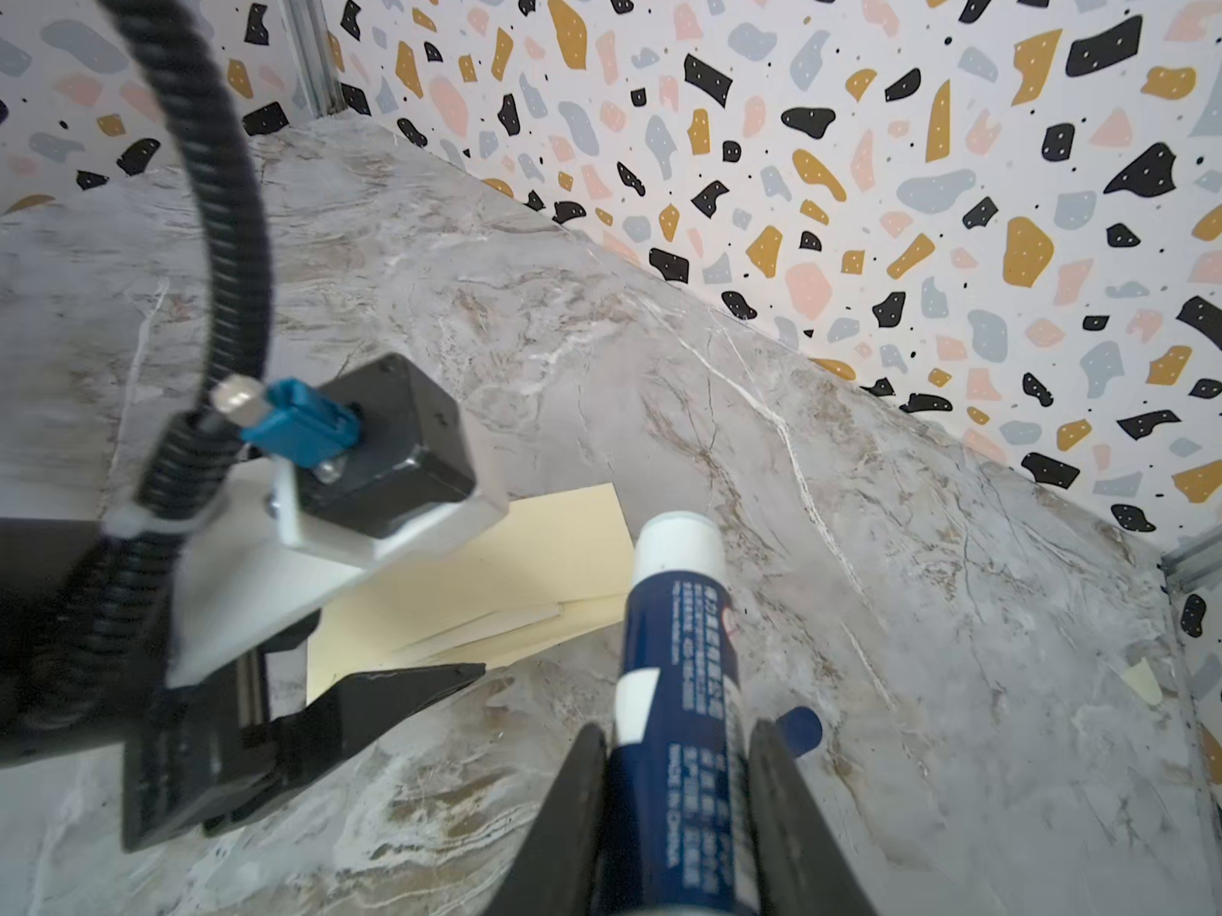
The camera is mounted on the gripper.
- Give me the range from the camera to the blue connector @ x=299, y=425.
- The blue connector @ x=299, y=425 sits about 106 millimetres away.
